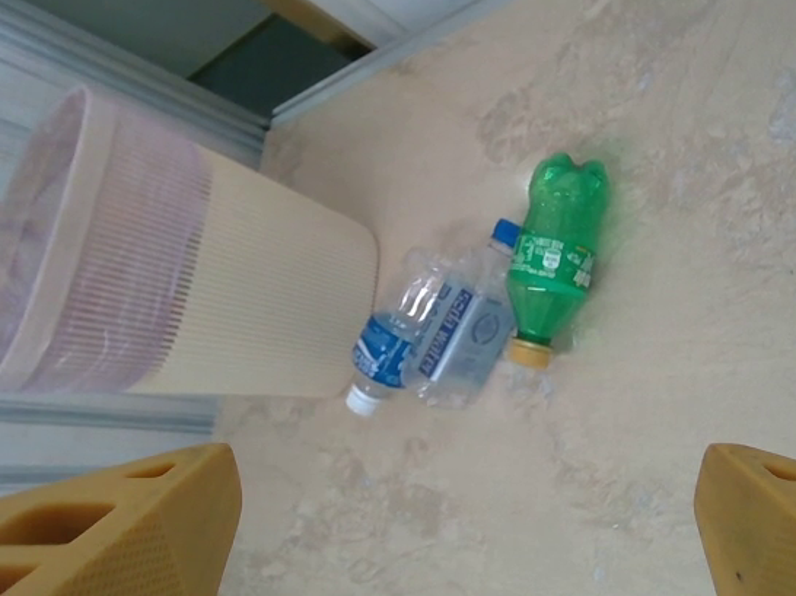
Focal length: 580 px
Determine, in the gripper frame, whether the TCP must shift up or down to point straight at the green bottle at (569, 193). down
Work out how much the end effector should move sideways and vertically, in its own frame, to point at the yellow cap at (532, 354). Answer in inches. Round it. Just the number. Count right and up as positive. 2, -7
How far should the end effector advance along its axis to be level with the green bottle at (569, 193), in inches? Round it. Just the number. 13
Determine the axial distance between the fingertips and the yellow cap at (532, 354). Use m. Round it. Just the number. 0.27
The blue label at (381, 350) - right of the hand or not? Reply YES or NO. NO
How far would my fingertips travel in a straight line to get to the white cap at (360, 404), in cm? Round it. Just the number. 45
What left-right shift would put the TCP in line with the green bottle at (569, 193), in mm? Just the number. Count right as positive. 73
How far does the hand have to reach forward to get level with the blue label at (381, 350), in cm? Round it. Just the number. 34
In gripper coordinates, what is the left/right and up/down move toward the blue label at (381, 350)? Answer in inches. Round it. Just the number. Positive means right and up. -3, -9
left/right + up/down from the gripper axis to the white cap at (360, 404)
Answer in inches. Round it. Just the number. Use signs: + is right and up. -4, -11
